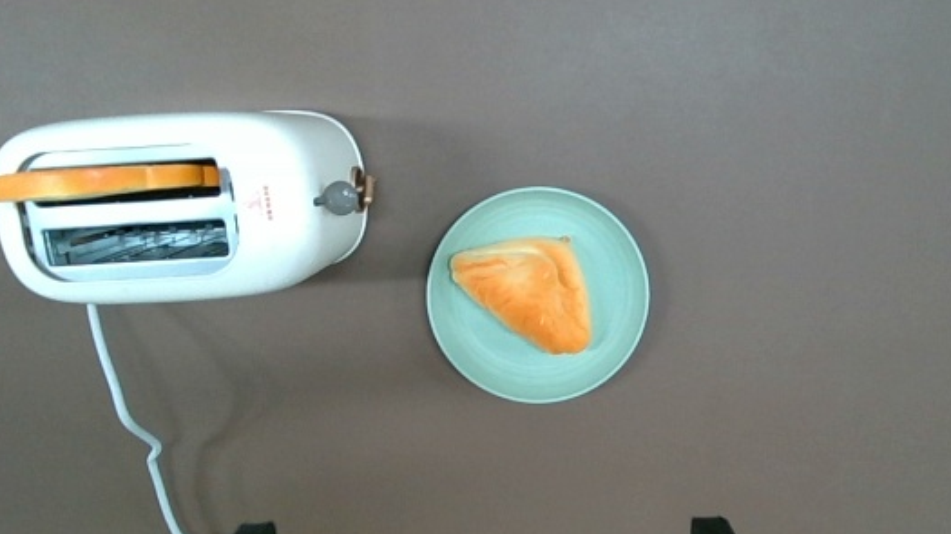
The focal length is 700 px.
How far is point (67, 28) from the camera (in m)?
0.605
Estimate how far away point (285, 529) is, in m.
0.698
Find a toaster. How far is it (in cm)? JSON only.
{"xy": [172, 207], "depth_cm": 47.7}
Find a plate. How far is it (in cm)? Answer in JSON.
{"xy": [604, 337], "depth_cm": 64.9}
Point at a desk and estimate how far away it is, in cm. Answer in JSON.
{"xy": [819, 22], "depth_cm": 60.2}
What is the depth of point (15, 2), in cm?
60.1
